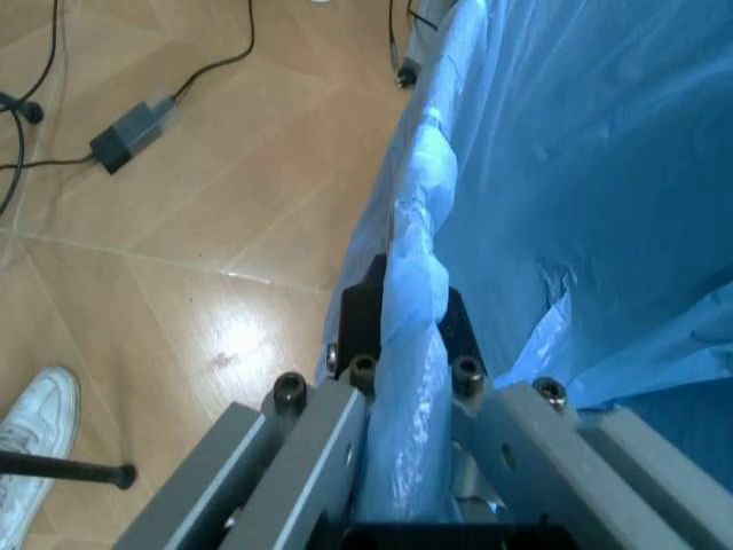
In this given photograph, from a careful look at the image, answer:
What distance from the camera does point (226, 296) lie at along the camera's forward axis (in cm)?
76.6

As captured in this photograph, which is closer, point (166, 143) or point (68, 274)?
point (68, 274)

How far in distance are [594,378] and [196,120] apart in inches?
33.37

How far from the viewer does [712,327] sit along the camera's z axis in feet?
0.638

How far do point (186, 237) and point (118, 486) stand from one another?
0.368m

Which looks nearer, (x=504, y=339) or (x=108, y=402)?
(x=504, y=339)

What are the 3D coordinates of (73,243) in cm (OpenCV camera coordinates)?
(-58.3, -4.4, 72.5)

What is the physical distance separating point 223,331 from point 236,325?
0.026 m

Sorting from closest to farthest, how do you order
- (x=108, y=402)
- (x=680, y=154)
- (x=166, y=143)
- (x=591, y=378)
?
(x=680, y=154)
(x=591, y=378)
(x=108, y=402)
(x=166, y=143)

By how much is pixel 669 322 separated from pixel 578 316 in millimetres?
48

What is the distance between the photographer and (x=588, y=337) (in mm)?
237

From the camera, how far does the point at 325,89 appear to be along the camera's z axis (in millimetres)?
903

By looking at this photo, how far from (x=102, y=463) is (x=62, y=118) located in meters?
0.534

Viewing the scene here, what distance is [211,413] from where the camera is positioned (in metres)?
0.717

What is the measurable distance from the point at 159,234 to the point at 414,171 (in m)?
0.782

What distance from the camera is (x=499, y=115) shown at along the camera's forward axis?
0.186 metres

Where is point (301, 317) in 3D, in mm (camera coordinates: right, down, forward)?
(-140, 71, 790)

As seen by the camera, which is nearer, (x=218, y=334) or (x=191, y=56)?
(x=218, y=334)

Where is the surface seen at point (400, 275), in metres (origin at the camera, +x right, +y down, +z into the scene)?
(0.009, 0.000, 0.102)

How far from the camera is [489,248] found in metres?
0.233

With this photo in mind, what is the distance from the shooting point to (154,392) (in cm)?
70.6

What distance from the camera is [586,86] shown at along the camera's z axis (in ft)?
0.582

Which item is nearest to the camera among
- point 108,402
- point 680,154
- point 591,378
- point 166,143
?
point 680,154
